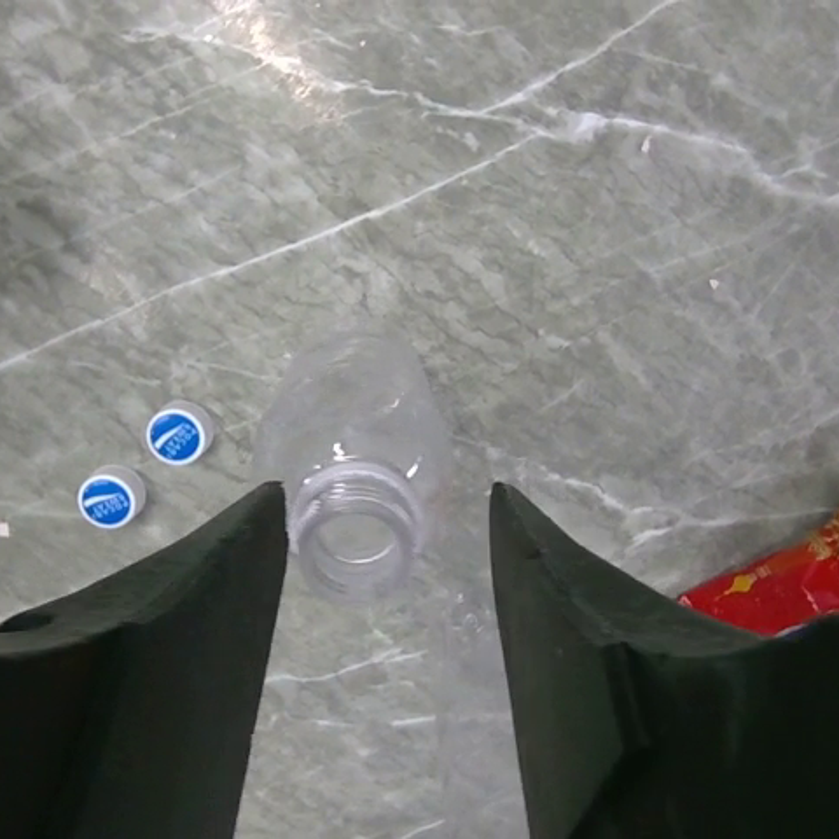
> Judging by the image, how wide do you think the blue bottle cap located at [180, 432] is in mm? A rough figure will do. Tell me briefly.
Somewhere near 33 mm.
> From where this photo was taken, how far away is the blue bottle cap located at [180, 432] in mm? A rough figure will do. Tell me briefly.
Around 339 mm.
